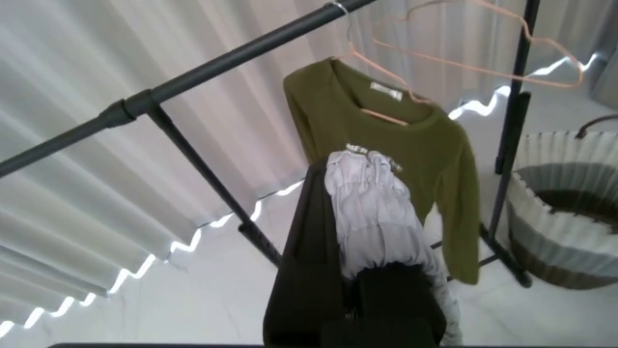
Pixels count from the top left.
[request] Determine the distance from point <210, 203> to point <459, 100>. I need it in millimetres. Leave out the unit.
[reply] 1446
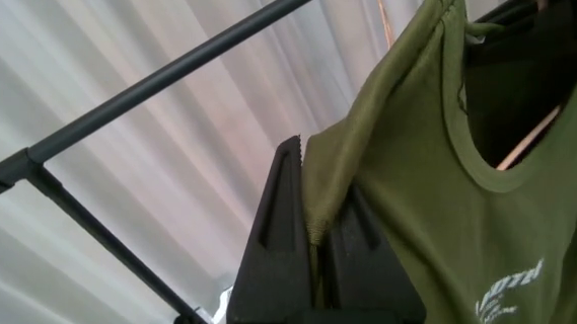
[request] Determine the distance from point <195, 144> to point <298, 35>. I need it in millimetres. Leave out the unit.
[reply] 547
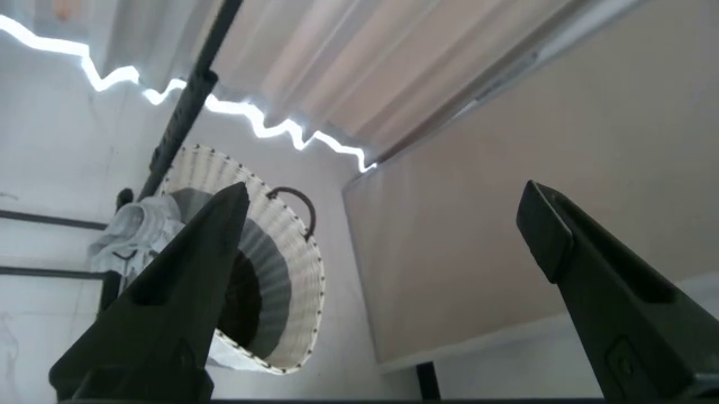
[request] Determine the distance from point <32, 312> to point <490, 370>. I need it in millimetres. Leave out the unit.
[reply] 1321
